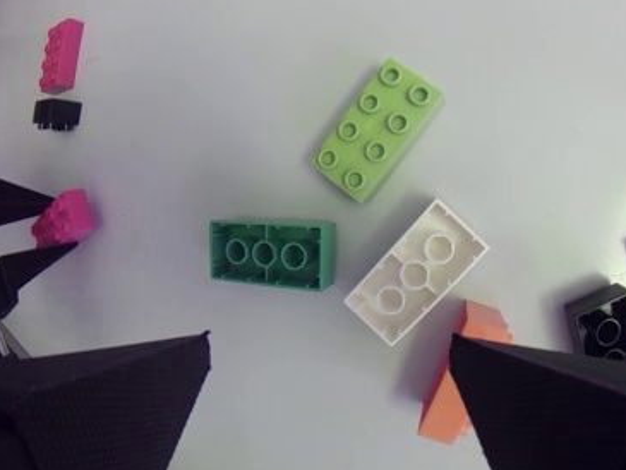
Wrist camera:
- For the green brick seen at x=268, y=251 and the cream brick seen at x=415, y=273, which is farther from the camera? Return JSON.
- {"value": "green brick"}
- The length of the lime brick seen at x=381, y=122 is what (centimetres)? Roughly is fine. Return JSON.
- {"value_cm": 6}
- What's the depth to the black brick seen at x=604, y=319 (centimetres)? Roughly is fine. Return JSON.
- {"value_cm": 14}
